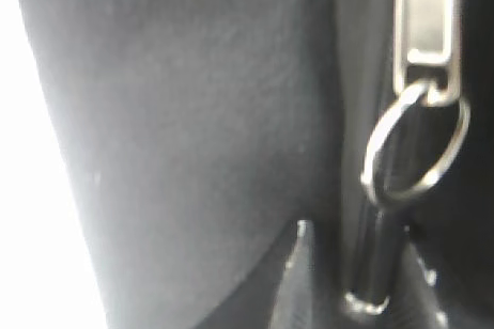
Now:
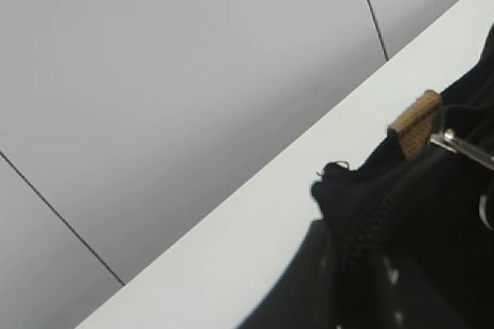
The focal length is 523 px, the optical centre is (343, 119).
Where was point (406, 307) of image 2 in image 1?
on the gripper
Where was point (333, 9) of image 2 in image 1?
out of view
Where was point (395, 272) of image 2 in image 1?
on the gripper
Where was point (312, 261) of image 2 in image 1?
on the gripper
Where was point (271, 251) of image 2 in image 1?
out of view
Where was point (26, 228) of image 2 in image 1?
out of view
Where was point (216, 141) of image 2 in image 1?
out of view
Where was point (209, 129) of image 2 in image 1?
out of view
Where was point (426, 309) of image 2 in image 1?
on the gripper
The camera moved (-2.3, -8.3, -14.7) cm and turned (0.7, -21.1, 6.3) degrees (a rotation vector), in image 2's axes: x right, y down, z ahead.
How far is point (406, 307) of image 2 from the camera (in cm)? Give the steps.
In image 1: it moves with the camera, so can't triangulate
Depth by eye ≈ 8.2 cm
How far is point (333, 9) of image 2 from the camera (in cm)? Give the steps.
In image 1: out of view, so can't triangulate
Depth by eye ≈ 67.9 cm
